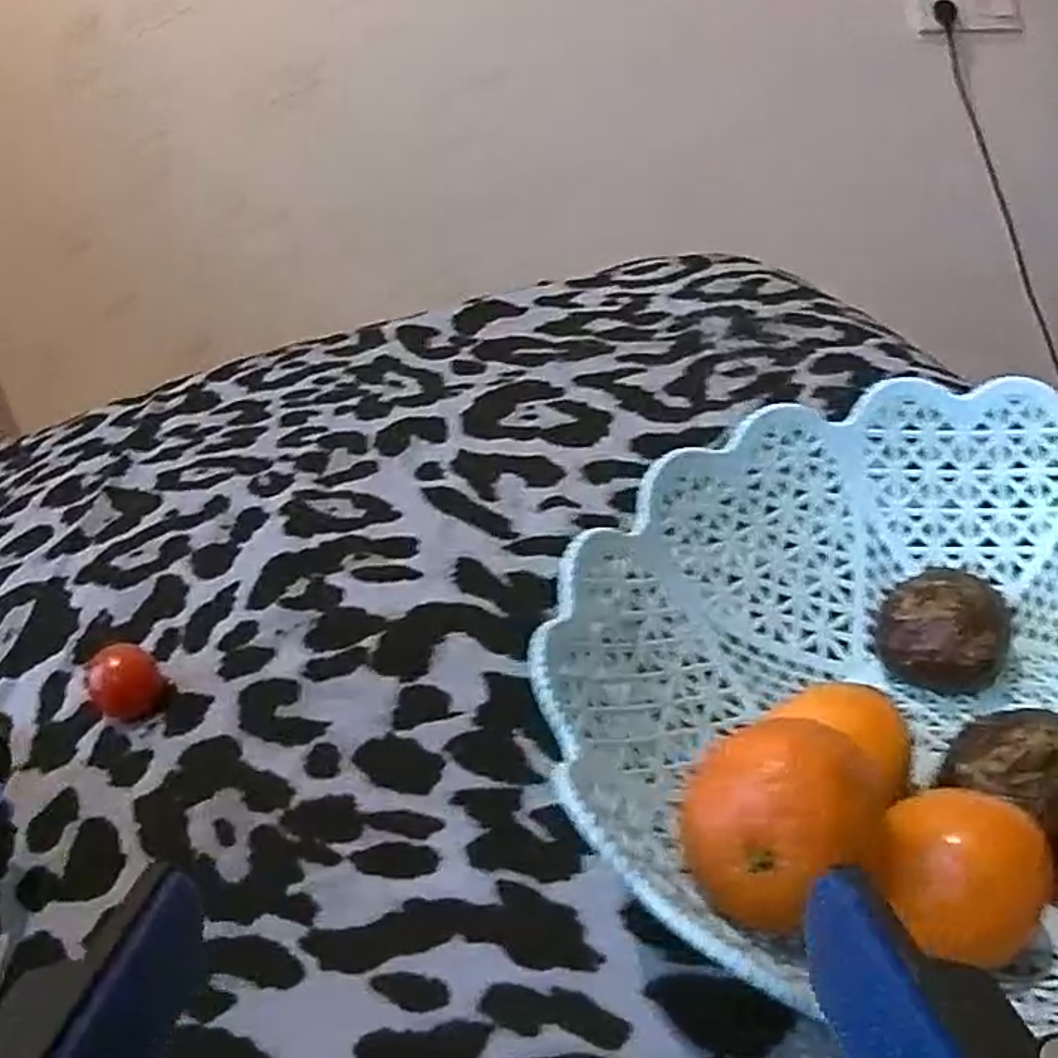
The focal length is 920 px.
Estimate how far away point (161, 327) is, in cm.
124.0
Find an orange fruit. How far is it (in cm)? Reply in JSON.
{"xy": [783, 799], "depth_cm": 14.9}
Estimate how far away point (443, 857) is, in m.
0.23
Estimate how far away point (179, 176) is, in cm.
111.4
